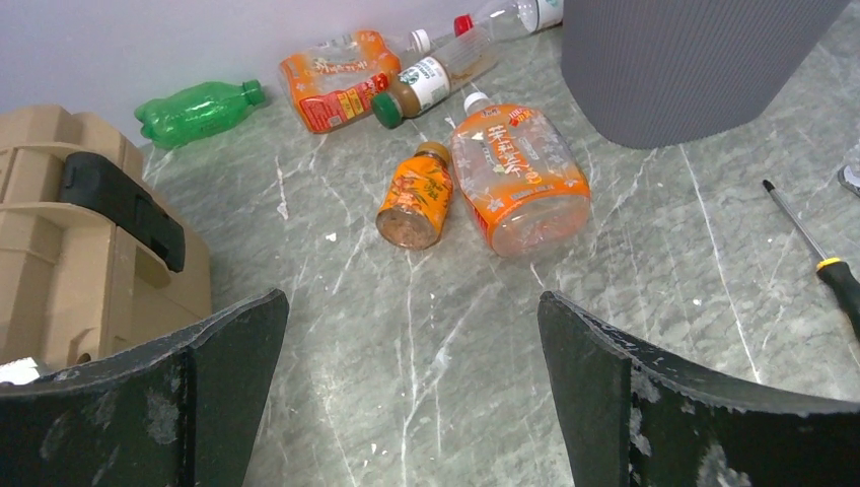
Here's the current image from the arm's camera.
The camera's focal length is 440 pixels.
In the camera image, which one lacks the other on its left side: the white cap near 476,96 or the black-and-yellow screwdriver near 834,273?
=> the white cap
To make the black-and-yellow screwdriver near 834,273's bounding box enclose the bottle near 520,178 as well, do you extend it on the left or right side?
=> left
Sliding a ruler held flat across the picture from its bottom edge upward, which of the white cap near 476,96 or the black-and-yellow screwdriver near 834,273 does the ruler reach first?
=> the black-and-yellow screwdriver
